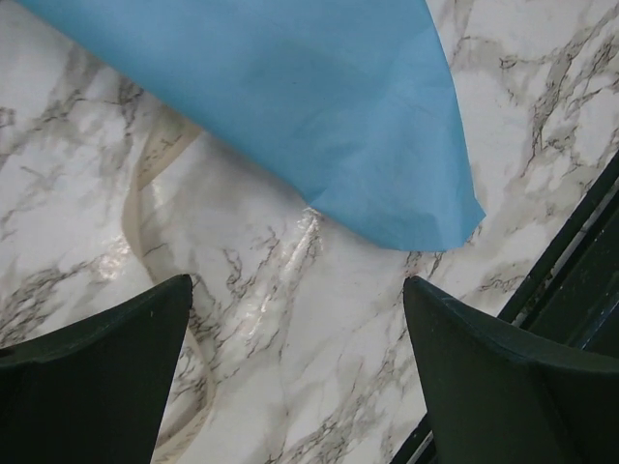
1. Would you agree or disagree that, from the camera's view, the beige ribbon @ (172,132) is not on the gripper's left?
Disagree
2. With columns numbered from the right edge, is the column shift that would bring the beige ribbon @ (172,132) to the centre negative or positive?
Negative
